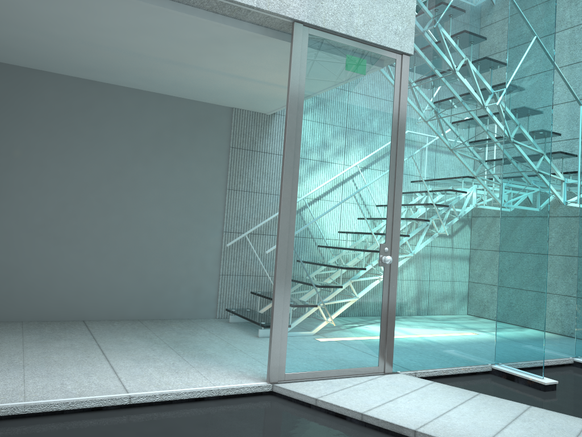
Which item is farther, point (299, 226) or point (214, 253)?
point (214, 253)

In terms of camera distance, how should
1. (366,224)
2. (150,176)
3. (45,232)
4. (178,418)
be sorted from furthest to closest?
(150,176) > (45,232) > (366,224) > (178,418)

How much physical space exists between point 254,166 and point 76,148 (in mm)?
1606

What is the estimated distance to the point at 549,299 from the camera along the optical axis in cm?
392

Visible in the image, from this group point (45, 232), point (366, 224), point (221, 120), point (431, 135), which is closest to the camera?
point (366, 224)

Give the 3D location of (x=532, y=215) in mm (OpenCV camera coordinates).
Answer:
(1657, 102, 3451)

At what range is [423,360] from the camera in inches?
130

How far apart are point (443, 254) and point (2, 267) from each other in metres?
3.30

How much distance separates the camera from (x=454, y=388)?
2921mm

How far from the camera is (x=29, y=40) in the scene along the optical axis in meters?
3.40

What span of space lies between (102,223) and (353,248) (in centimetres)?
231

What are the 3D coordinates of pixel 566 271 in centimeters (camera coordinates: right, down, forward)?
(221, 56, 403)

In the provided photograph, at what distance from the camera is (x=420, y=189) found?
3.32 metres

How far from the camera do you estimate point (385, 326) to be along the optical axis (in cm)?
315

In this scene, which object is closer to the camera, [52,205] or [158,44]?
[158,44]

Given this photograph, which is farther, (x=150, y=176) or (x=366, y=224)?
(x=150, y=176)

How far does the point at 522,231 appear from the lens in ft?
11.5

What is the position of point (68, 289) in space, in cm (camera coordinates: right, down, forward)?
(-182, 72, 411)

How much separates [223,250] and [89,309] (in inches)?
49.5

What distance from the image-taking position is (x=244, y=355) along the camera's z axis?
336 centimetres

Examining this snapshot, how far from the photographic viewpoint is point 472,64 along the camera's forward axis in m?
3.59

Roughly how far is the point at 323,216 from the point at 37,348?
1978mm

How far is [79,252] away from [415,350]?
2759 millimetres
